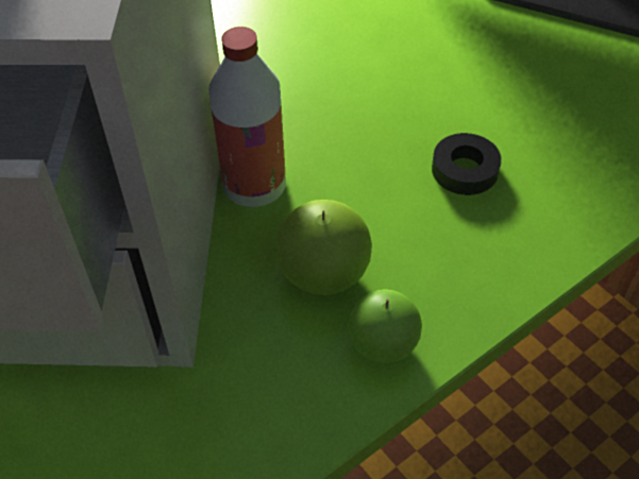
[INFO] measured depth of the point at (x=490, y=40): 981 mm
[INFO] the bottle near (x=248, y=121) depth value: 743 mm
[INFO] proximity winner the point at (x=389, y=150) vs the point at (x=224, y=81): the point at (x=224, y=81)
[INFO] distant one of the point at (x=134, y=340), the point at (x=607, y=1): the point at (x=607, y=1)
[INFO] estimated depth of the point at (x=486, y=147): 853 mm
